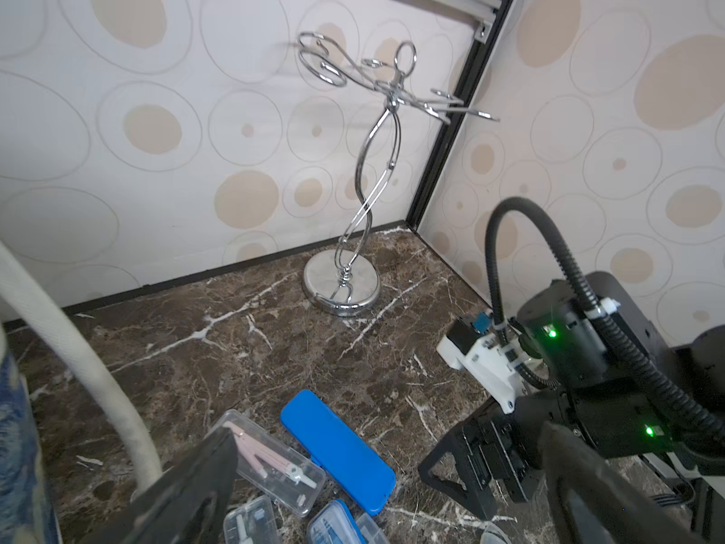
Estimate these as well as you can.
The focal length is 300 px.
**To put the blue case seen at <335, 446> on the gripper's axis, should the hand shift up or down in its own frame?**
down

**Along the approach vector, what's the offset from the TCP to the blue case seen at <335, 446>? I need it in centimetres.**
17.6

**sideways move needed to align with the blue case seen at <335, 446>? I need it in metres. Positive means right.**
-0.063

